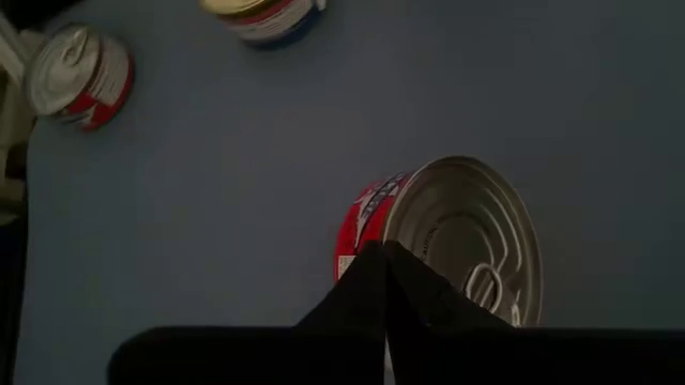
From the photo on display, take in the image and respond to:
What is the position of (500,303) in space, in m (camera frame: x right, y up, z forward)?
(0.055, -0.038, 0.122)

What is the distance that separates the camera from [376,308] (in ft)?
0.212

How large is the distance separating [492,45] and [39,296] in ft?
1.196

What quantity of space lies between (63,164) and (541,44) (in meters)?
0.367

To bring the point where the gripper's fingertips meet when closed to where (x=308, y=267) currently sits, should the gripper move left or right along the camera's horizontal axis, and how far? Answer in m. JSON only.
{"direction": "left", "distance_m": 0.031}

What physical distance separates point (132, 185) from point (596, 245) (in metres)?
0.296

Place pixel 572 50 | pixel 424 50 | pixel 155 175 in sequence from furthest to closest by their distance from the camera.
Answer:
1. pixel 155 175
2. pixel 424 50
3. pixel 572 50

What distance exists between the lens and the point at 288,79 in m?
0.239

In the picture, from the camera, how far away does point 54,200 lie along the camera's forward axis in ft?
0.942

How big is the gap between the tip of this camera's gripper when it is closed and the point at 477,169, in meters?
0.048

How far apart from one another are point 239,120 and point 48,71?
0.174 metres

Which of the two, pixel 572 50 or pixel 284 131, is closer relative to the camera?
pixel 572 50

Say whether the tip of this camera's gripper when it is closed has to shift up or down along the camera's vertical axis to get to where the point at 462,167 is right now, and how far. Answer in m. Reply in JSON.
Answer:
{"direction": "up", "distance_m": 0.028}

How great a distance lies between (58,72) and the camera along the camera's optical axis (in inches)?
10.74

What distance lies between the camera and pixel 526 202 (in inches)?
6.76

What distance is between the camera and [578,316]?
0.153 m

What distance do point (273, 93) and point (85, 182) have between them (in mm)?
177

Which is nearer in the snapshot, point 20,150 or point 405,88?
point 405,88

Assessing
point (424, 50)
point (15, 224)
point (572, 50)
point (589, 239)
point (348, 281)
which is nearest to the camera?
point (348, 281)

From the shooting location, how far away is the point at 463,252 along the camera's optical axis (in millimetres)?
121

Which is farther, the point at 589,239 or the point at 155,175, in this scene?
the point at 155,175

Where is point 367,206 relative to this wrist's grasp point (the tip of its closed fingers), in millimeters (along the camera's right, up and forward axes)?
(-2, 14, 15)

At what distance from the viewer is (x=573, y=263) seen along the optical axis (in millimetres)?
159

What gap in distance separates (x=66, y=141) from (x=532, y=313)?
368mm

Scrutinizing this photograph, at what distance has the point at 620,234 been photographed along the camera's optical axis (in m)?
0.156

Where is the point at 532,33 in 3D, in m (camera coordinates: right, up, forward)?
(0.105, 0.090, 0.192)

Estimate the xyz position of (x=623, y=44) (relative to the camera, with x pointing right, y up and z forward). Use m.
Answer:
(0.142, 0.077, 0.176)
